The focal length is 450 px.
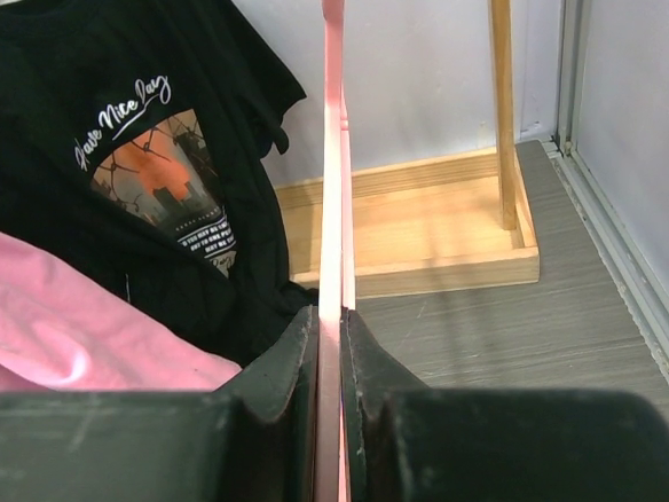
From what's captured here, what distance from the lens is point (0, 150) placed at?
397 millimetres

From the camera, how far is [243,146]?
608 millimetres

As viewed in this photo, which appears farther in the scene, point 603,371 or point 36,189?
point 603,371

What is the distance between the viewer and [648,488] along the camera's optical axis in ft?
0.095

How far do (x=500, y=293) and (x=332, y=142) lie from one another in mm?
475

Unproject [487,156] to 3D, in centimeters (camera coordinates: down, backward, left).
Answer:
(-14.9, -71.2, -24.1)

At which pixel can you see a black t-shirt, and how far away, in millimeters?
(238, 87), 607 millimeters

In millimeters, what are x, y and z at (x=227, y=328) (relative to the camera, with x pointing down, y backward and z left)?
(97, -562, 134)

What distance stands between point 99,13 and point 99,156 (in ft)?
0.477

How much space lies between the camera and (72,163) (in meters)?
0.440

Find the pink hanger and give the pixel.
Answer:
[335, 156]

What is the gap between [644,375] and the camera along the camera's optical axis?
0.465 metres

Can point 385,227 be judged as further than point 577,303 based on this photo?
Yes

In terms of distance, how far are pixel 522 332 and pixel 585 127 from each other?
38.7 cm

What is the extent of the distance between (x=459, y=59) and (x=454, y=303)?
392mm

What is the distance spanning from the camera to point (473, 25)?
26.69 inches

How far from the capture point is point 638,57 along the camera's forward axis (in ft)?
1.737

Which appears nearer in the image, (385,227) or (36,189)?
(36,189)

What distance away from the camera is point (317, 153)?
2.759 feet
